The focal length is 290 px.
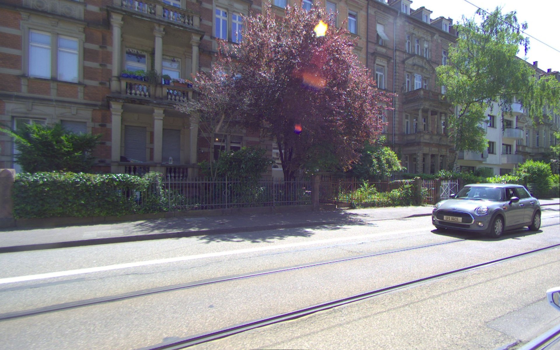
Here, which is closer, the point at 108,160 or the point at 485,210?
the point at 485,210

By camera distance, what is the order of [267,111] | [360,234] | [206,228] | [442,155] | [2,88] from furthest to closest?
[442,155] > [2,88] > [267,111] > [206,228] > [360,234]

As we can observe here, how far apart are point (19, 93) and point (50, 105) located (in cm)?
116

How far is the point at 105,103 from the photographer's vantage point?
41.8 feet

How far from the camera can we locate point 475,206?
8.22 m

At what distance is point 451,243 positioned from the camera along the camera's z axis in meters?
6.88

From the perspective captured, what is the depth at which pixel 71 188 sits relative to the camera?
8.64 metres

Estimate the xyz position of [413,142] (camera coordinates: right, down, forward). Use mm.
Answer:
(10927, -2739, 23865)

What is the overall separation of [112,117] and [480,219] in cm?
1423

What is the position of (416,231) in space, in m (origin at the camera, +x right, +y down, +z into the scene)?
(3.90, 1.53, 8.36)

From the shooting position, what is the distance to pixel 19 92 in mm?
12590

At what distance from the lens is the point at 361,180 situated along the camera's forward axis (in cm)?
1832

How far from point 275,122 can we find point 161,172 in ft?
20.7

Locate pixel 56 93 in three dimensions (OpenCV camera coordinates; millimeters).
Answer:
(-10406, -3709, 13215)

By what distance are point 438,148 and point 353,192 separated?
1498cm

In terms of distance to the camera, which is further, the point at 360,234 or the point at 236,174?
the point at 236,174

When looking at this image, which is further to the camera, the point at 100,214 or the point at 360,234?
the point at 100,214

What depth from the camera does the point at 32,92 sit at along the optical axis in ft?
42.1

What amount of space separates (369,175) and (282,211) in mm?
8327

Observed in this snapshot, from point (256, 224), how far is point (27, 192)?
6499 millimetres

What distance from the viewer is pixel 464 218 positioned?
8316 millimetres

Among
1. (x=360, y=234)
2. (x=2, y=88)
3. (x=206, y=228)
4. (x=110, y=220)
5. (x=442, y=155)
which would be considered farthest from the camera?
(x=442, y=155)

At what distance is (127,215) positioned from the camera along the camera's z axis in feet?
30.8
